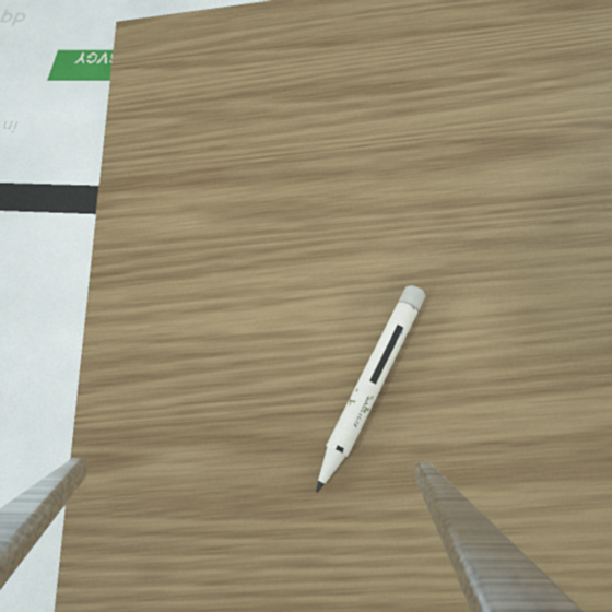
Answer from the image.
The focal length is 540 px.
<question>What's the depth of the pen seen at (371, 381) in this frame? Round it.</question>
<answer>About 20 cm</answer>
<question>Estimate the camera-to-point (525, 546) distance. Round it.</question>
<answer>About 18 cm</answer>
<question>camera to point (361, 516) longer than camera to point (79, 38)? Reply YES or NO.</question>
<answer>NO</answer>
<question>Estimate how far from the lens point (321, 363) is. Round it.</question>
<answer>About 21 cm</answer>
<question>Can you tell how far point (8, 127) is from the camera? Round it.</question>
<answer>About 28 cm</answer>
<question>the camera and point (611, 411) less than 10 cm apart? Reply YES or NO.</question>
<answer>NO</answer>
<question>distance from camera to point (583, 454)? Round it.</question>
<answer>About 19 cm</answer>
